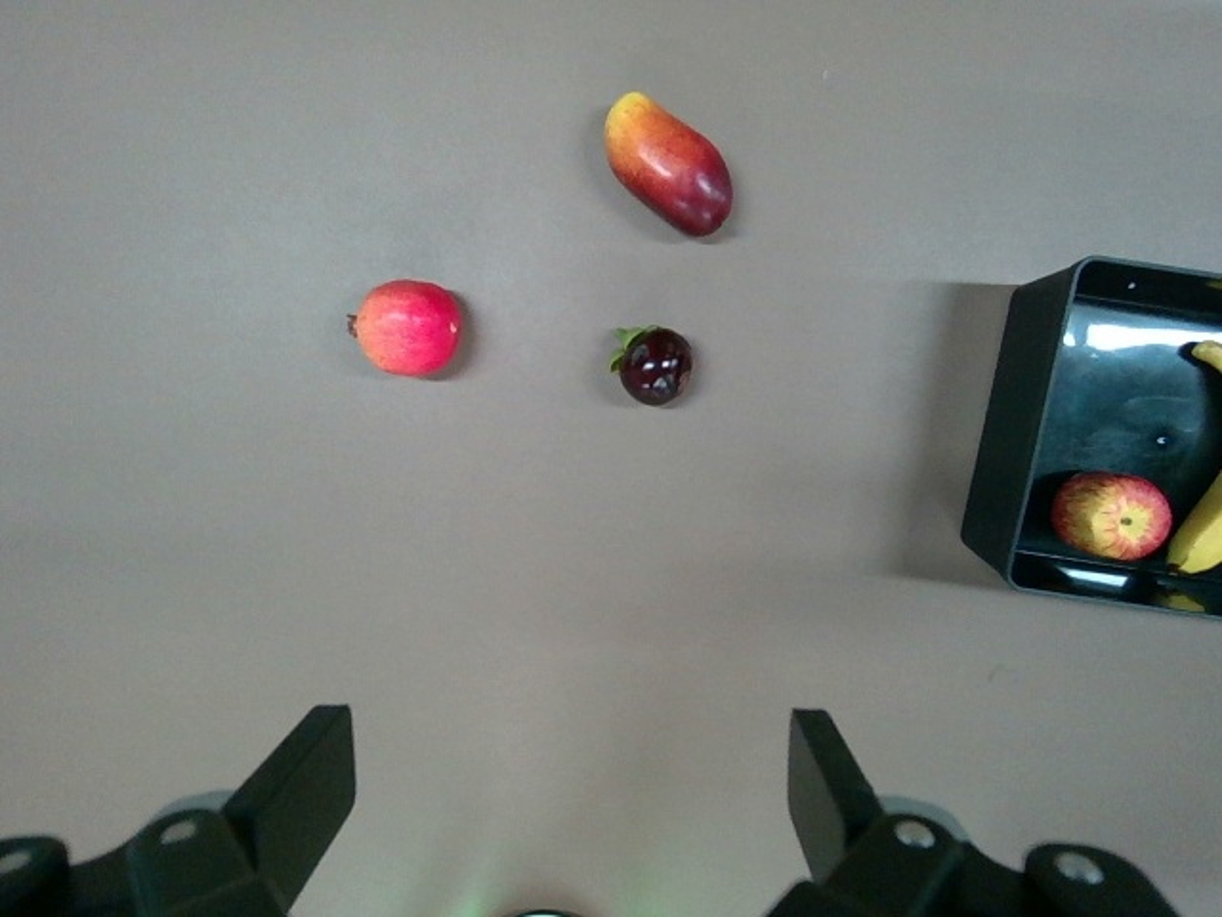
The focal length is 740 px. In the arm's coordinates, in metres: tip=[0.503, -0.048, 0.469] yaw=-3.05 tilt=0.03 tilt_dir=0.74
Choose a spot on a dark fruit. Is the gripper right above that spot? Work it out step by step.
Dark fruit: at (652, 362)
Spot straight below the gripper: (620, 479)
Error right in the image ≈ 0.027 m
Error up in the image ≈ 0.098 m
Image right, in the arm's axes = (cos(yaw), sin(yaw)) = (cos(-3.05), sin(-3.05)) = (-0.996, -0.091)
Image up, in the arm's axes = (-sin(yaw), cos(yaw)) = (0.091, -0.996)
Move = error right × image right + error up × image up = 0.027 × (-0.996, -0.091) + 0.098 × (0.091, -0.996) = (-0.018, -0.100) m
Goal = tip + move = (0.503, -0.048) + (-0.018, -0.100) = (0.485, -0.148) m
Distance to move = √((-0.018)² + (-0.100)²) = 0.102 m
Lined up (within 0.02 m)? 0.102 ≥ 0.02, so no
